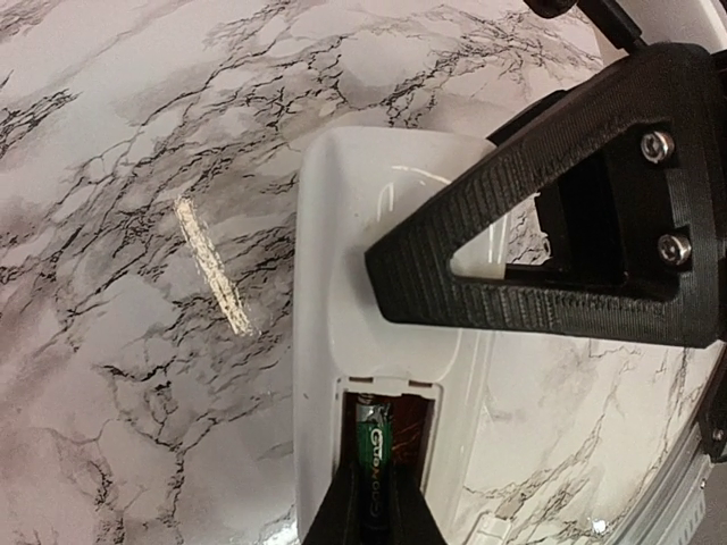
Query: From the camera, how far is the point at [93, 494]? Roughly is fine.
Result: It's roughly 11 centimetres from the lens.
Query: From the camera, how far is the point at [131, 86]? Roughly is fine.
Result: It's roughly 15 centimetres from the lens.
Query: From the camera, how far is the battery at [373, 437]? Roughly is fine.
Result: It's roughly 9 centimetres from the lens.
Query: From the camera, how far is the point at [627, 501]? Roughly is fine.
Result: It's roughly 19 centimetres from the lens.
Query: From the camera, how far is the point at [391, 486]? Roughly is fine.
Result: It's roughly 8 centimetres from the lens.
Query: From the camera, how far is the point at [358, 152]? Roughly is fine.
Result: It's roughly 8 centimetres from the lens.
